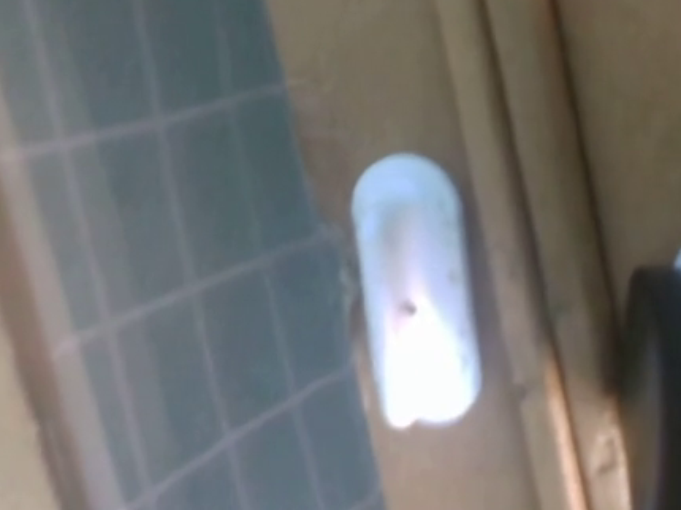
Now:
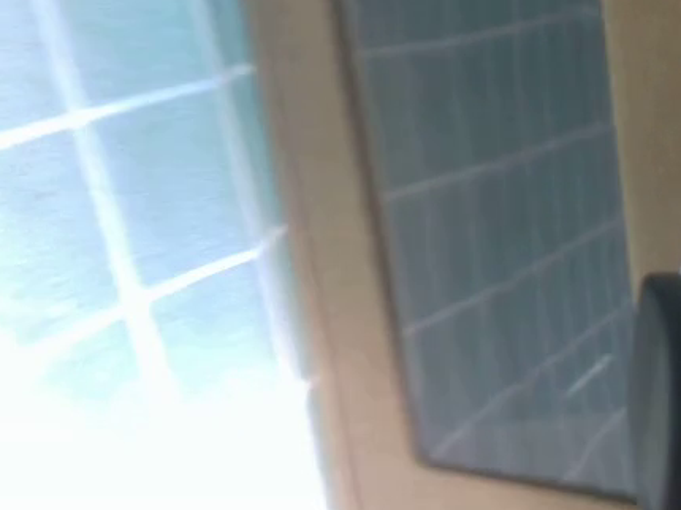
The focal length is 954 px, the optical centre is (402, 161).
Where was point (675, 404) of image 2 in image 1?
on the gripper
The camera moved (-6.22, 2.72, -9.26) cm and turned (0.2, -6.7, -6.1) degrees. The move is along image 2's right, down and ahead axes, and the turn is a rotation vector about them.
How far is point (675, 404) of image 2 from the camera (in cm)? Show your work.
In image 1: it moves with the camera, so can't triangulate
Depth by eye ≈ 7.9 cm
